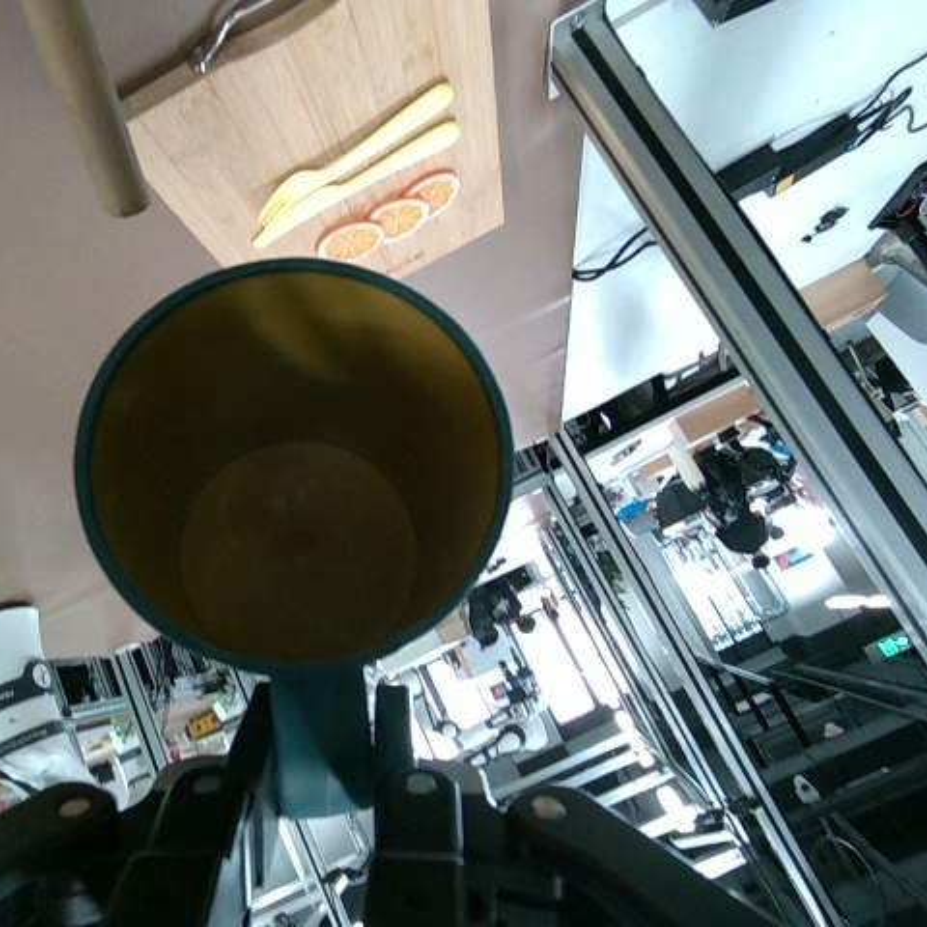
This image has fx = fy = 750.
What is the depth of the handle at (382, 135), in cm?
50.2
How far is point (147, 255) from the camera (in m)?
0.556
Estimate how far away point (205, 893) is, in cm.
8.6
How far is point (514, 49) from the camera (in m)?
0.520
